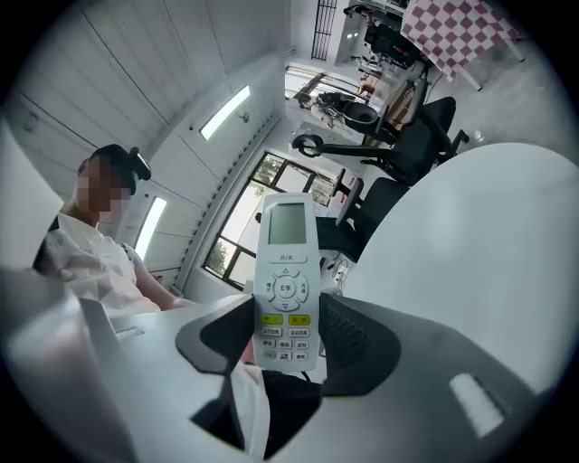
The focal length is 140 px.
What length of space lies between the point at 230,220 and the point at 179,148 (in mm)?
1980

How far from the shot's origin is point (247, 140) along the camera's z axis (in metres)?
3.023

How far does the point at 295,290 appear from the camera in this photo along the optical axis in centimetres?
8.9

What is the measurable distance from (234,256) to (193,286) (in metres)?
1.312

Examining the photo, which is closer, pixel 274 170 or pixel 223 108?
pixel 223 108

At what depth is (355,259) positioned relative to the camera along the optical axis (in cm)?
81.3

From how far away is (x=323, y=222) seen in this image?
3.638 feet

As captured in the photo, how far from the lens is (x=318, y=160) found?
10.364 ft

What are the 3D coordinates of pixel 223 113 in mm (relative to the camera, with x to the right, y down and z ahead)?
(-970, -1730, 1573)

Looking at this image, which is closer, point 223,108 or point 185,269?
point 223,108

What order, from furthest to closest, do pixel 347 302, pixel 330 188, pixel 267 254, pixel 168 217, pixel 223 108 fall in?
pixel 330 188, pixel 168 217, pixel 223 108, pixel 267 254, pixel 347 302

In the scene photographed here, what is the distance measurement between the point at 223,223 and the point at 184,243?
3.451 ft

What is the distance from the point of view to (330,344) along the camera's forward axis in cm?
7.3

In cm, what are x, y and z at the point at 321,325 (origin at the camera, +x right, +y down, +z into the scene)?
(2.3, 6.8, 8.2)

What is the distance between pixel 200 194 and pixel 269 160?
78.89 inches

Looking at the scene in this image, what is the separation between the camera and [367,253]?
1.149 feet

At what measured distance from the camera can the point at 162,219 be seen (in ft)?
5.928

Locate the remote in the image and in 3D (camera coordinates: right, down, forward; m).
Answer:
(285,276), at (-0.002, 0.034, 0.093)
